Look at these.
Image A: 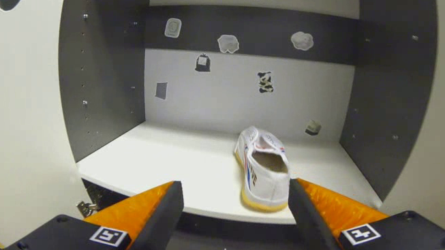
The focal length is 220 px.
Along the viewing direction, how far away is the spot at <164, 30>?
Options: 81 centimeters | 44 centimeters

44 centimeters

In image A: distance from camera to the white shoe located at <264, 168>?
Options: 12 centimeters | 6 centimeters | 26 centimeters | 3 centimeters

26 centimeters

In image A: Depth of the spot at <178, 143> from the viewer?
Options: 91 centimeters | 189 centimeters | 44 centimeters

44 centimeters

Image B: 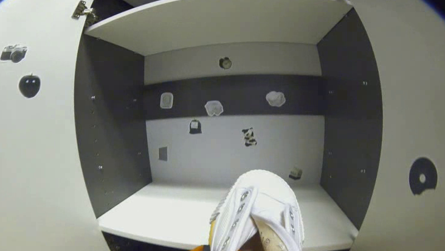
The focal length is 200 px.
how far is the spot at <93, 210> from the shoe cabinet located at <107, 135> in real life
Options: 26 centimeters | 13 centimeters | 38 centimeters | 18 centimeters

18 centimeters

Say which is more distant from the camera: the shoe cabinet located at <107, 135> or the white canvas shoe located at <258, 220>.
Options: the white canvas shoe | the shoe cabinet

the shoe cabinet

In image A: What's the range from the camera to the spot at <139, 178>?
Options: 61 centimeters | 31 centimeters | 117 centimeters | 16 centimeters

31 centimeters

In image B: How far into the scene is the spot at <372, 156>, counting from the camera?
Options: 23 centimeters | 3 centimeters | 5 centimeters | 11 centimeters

23 centimeters

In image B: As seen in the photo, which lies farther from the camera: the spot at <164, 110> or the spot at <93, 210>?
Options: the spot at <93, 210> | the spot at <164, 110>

the spot at <164, 110>

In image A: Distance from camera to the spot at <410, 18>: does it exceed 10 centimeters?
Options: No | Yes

Yes

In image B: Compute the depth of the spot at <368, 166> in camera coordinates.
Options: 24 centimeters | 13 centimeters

24 centimeters

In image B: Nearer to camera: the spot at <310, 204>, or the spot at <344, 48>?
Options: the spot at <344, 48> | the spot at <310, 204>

the spot at <344, 48>

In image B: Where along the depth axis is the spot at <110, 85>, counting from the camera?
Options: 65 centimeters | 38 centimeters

38 centimeters

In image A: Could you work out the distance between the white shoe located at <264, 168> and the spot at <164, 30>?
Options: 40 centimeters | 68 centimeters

40 centimeters

